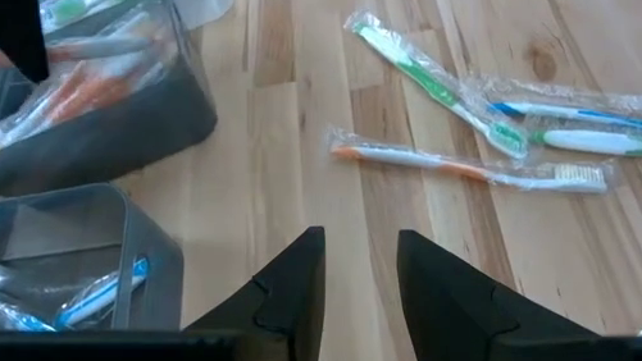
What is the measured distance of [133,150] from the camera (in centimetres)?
32.9

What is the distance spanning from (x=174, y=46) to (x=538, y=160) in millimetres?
289

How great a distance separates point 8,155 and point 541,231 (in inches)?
14.54

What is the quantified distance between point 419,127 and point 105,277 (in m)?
0.256

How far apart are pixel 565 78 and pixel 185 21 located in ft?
1.158

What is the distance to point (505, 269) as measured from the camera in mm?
262

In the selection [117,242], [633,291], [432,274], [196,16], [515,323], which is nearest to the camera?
[515,323]

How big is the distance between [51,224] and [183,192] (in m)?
0.115

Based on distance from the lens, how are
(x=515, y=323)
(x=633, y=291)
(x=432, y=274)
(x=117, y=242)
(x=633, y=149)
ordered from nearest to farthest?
(x=515, y=323) → (x=432, y=274) → (x=633, y=291) → (x=633, y=149) → (x=117, y=242)

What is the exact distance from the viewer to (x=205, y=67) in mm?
391

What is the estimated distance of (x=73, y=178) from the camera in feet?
1.080

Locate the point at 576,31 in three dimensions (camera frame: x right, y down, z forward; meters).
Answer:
(0.207, -0.122, 0.331)

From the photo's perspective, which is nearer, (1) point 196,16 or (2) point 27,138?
(2) point 27,138

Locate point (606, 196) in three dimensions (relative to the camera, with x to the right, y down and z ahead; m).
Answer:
(0.190, 0.011, 0.270)

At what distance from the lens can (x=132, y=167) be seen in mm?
346

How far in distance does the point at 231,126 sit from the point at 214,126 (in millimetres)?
14

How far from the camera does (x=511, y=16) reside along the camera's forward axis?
0.350 metres

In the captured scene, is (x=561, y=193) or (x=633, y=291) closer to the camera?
(x=633, y=291)

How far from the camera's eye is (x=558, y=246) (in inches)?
10.31

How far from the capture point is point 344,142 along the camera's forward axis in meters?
0.327

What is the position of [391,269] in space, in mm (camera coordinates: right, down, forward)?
(47, 60, 277)

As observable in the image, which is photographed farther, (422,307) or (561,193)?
(561,193)

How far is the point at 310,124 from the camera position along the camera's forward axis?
340 mm
